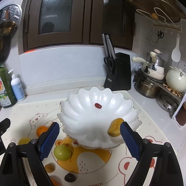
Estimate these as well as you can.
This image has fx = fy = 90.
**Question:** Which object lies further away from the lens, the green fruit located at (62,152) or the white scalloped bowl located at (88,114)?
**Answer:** The white scalloped bowl

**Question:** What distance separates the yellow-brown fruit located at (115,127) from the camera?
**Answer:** 258 mm

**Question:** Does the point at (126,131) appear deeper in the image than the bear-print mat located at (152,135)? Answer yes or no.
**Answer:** No

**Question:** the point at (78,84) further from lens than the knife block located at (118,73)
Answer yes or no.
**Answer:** Yes

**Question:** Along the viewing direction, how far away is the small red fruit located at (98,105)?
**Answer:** 370 mm

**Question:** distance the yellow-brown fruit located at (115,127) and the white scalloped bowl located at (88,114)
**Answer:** 126 mm

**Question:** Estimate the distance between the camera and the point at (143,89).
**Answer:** 507 mm

